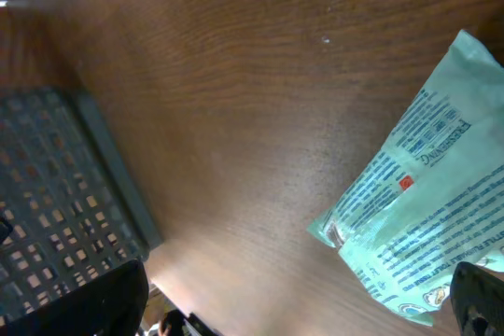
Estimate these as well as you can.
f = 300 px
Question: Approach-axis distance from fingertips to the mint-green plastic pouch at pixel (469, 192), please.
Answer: 1.2 cm

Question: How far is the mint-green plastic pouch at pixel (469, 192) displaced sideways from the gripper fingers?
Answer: Right: 5.5 cm

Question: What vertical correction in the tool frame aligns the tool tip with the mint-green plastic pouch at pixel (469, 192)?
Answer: Up: 2.4 cm

